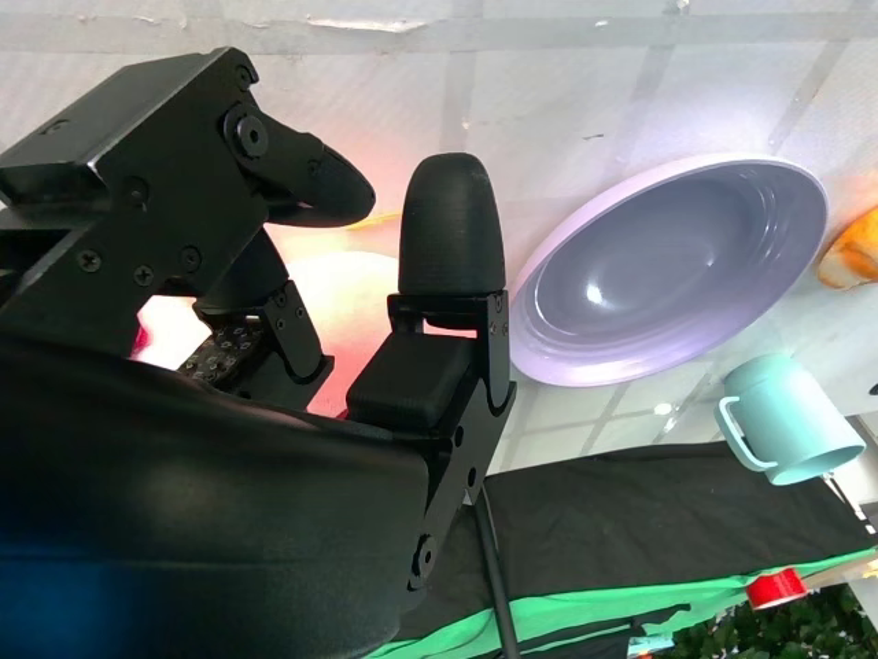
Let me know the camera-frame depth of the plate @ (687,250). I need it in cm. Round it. about 33 cm
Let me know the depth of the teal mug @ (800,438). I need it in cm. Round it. about 42 cm
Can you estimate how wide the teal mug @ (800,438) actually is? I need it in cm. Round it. about 9 cm
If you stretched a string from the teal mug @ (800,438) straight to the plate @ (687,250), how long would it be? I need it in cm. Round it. about 21 cm
